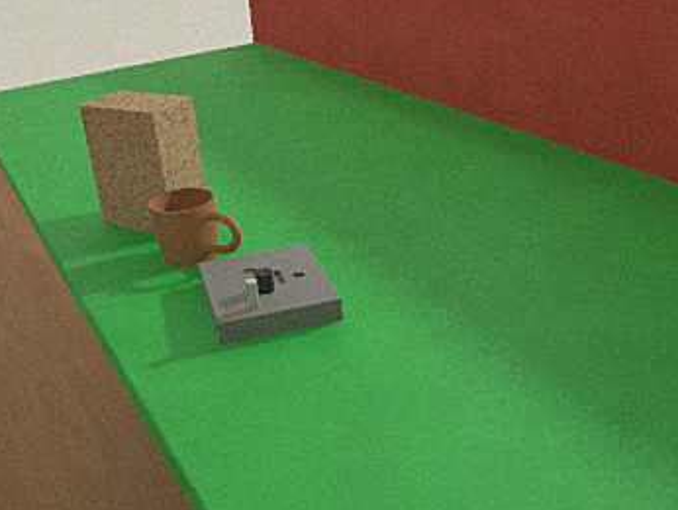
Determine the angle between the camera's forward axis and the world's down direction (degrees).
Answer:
About 65°
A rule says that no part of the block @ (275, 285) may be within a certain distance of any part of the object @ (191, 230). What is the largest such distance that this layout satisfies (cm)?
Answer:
About 1.5 centimetres
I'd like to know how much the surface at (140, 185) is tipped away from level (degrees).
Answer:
About 90°
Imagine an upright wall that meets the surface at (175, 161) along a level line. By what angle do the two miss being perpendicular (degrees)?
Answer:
About 90°
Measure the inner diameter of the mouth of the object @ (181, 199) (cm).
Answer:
About 6.6 centimetres
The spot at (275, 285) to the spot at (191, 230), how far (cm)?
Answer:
About 13.5 centimetres
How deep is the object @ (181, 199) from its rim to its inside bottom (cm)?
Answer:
About 6.3 centimetres
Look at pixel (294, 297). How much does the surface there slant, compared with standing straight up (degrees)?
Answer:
About 89°
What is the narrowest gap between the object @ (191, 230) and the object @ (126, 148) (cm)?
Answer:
About 2.0 centimetres
